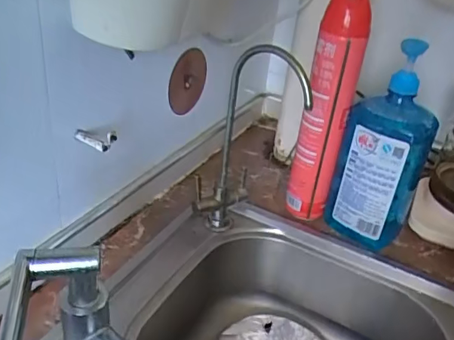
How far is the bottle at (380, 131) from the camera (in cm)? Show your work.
Opposite edges: (422, 39), (351, 239)
Physical size ~ 29.1 cm
Size in pixels = sqrt((422 - 351)**2 + (239 - 39)**2) = 212 px
Focal length ~ 470 px
Distance from the camera = focal length * physical size / size in pixels = 470 * 29.1 / 212 = 64.5 cm
